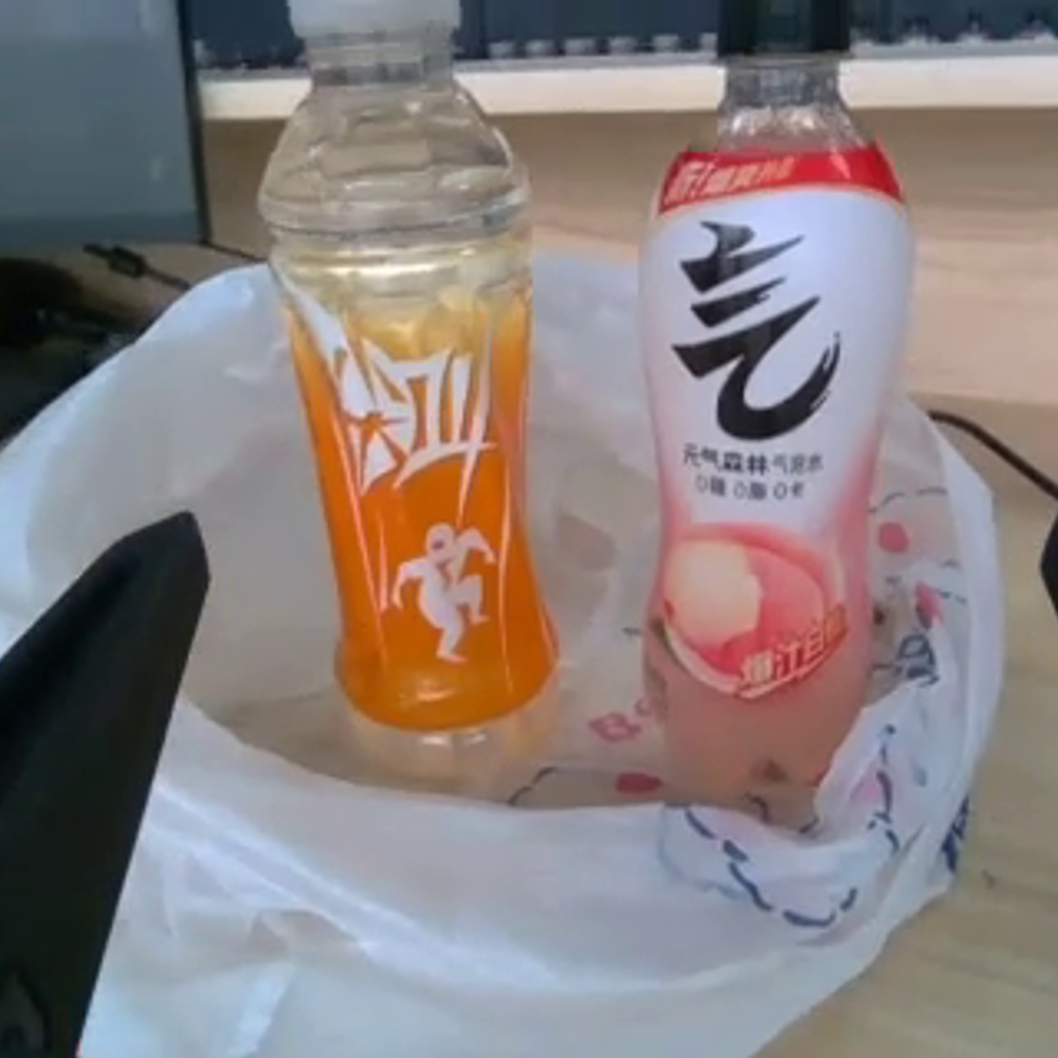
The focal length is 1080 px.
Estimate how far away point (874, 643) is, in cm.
30.4
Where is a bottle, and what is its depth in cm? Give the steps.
Pixel: (775, 256)
Edges: (652, 409), (881, 409)
Size in the image = 881 - 652 = 229 px
Real size ~ 5.5 cm
Distance = focal length * real size / size in the image = 1080 * 5.5 / 229 = 25.9 cm
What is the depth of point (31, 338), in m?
0.76
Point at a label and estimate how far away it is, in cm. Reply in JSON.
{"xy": [414, 371], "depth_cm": 27.0}
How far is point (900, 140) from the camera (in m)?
0.54
